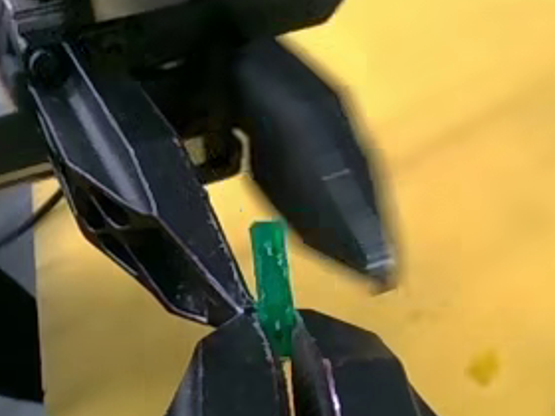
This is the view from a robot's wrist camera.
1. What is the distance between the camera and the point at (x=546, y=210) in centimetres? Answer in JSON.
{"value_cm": 28.9}
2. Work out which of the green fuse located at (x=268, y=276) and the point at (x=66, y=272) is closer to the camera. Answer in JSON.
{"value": "green fuse located at (x=268, y=276)"}
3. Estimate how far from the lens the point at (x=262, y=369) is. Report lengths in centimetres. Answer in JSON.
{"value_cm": 7.8}
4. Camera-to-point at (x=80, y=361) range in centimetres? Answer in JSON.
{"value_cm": 35.2}
